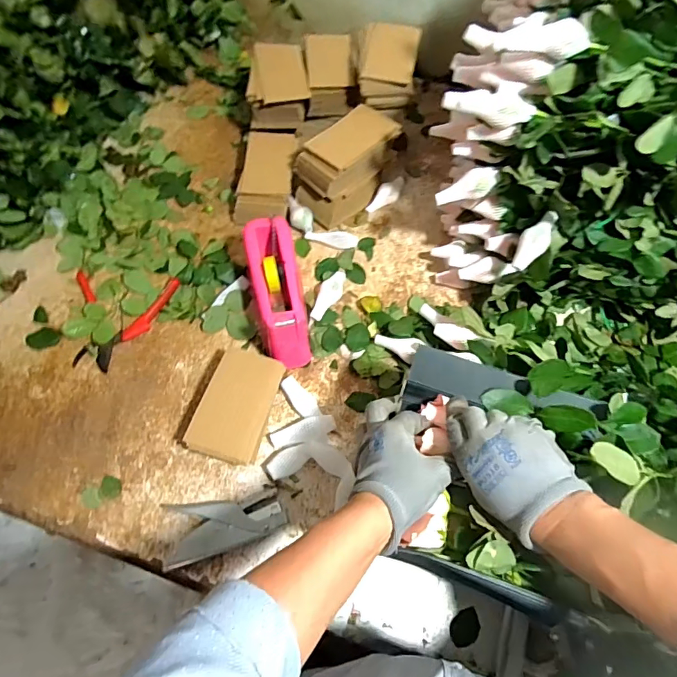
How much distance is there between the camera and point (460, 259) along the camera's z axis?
697 millimetres

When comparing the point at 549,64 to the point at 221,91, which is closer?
the point at 549,64

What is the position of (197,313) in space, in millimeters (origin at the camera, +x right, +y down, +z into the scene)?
(-217, -37, 706)

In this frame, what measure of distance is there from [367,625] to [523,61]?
0.676 m

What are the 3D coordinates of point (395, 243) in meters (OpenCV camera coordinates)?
(0.098, -0.163, 0.788)

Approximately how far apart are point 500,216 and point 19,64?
807 millimetres

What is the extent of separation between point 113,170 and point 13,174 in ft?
0.494

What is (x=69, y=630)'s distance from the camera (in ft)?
2.893

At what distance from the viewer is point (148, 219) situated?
2.574ft

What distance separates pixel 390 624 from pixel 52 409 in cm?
52.1

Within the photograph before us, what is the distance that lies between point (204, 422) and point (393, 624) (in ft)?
1.079

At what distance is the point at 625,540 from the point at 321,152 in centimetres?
63.6

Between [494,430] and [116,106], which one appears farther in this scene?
[116,106]

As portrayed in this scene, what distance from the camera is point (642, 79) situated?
51.6cm

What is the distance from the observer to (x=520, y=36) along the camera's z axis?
536mm

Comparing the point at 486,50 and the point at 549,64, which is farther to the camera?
the point at 486,50

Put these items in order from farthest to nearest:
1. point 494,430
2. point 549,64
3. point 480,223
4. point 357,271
point 357,271, point 480,223, point 549,64, point 494,430

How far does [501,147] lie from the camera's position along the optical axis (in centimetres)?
57.5

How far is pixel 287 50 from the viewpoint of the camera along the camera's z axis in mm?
824

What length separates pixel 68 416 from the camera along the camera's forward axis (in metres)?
0.630

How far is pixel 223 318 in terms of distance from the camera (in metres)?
0.702

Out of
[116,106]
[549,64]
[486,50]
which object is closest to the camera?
[549,64]

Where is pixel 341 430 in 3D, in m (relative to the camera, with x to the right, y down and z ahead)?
(0.004, 0.129, 0.637)
